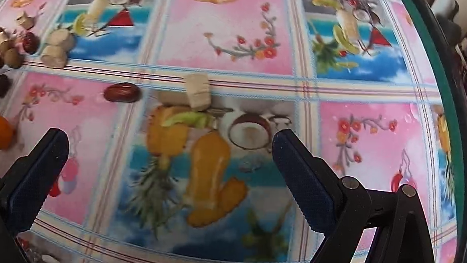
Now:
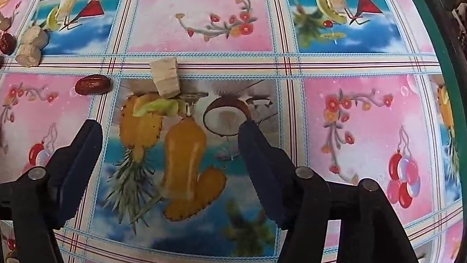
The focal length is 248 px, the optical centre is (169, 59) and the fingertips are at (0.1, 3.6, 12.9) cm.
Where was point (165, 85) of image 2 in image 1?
[197, 98]
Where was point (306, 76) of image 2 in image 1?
[322, 99]
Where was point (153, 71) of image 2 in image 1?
[186, 84]
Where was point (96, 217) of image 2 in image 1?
[117, 221]
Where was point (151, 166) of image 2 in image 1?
[176, 174]
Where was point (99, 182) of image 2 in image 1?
[122, 186]
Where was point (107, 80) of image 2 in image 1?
[136, 90]
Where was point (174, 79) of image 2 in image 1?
[206, 93]
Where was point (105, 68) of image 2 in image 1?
[134, 77]
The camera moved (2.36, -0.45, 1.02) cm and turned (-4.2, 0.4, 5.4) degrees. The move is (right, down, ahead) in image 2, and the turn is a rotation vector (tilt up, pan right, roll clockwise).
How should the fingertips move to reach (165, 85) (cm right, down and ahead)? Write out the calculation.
Match in image 1: (197, 98)
Lens distortion: small
With the camera's turn undone = (197, 98) rotated by (4.2, -0.4, -5.4) degrees = (198, 77)
Disparity in x = 198 - 165 = 33 px
Pixels from centre = 198 - 169 = 29 px
Depth = (focal length * move right - pixels from centre * move ahead) / disparity = (248 * 2.36 - 29 * 1.02) / 33 = (585.28 - 29.58) / 33 = 555.7 / 33 = 16.8 cm
Right of the camera = (x - centre x) * depth / focal length = (165 - 169) * 16.8 / 248 = -0.3 cm
Down from the camera = (y - centre y) * depth / focal length = (85 - 59) * 16.8 / 248 = 1.8 cm
Offset = (right, down, depth) - fingertips = (-0.3, 1.8, 16.8) - (0.1, 3.6, 12.9) = (-0.4, -1.8, 3.9) cm
Between the fingers? no
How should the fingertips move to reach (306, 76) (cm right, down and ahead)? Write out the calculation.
Match in image 1: (322, 99)
Lens distortion: too large to triangulate
Depth by eye: about 16.8 cm
Right of the camera: about 10.5 cm
Down from the camera: about 1.3 cm
Offset = (right, down, depth) - fingertips = (10.5, 1.3, 16.8) - (0.1, 3.6, 12.9) = (10.4, -2.3, 3.9) cm
Between the fingers? no
